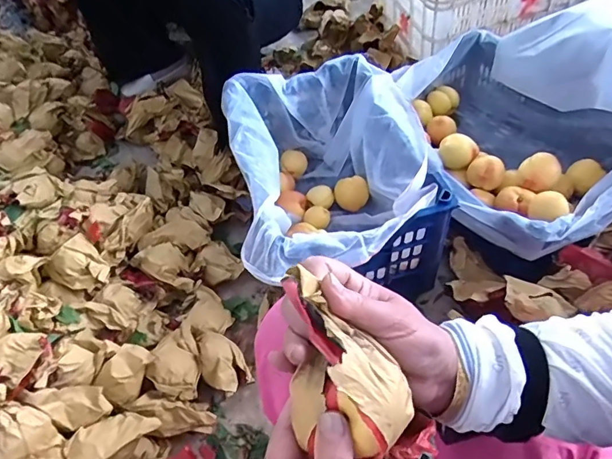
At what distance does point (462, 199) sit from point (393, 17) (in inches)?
27.13

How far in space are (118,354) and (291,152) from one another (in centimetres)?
55.1

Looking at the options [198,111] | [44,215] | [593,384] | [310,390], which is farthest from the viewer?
[198,111]

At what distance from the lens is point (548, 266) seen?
0.785 meters

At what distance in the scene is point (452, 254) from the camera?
907mm

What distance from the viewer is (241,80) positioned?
911 mm

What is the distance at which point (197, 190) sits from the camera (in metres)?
1.024

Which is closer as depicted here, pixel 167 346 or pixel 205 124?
pixel 167 346

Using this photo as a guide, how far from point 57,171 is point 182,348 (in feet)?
2.105

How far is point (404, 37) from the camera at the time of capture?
1.233 metres

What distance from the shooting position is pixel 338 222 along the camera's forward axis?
38.71 inches

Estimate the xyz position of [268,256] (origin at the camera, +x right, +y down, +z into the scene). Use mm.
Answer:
(-54, 39, 673)

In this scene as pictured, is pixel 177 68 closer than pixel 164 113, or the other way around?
pixel 164 113

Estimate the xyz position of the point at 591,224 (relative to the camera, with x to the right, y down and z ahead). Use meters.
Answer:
(0.494, -0.009, 0.777)

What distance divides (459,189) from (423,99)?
32.3 centimetres

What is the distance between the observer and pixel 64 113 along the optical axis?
1.205 m

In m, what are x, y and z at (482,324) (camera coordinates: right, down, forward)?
(0.132, 0.071, 0.338)

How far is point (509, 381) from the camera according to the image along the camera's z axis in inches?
12.04

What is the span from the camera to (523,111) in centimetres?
100.3

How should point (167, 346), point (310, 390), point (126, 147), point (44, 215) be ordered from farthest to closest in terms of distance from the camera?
point (126, 147), point (44, 215), point (167, 346), point (310, 390)

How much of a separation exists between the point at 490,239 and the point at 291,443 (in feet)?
2.174

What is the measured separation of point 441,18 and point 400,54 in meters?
0.236

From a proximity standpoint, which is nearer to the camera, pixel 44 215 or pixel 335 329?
pixel 335 329
